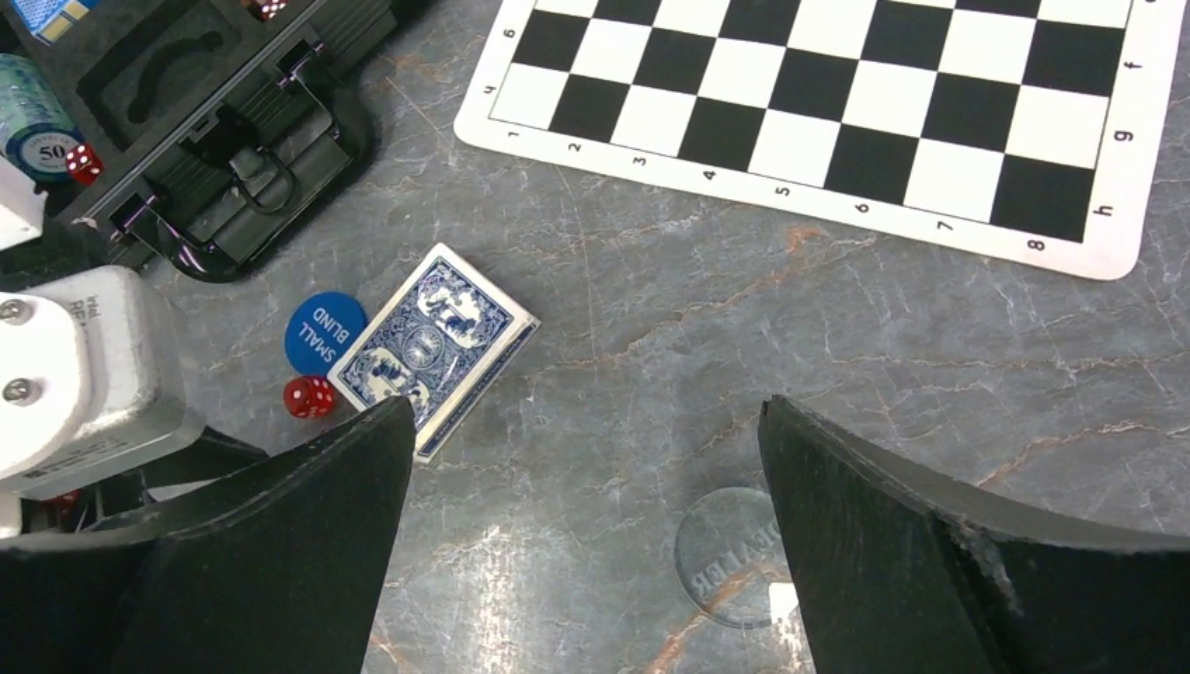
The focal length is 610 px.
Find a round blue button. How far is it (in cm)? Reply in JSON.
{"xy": [329, 322], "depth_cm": 32.8}
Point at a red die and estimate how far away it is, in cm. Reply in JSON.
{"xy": [308, 392], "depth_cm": 30.6}
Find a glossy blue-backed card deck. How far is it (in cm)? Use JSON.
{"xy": [435, 347], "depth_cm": 29.5}
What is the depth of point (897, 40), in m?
0.30
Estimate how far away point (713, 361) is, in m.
0.28
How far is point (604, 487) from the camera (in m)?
0.28
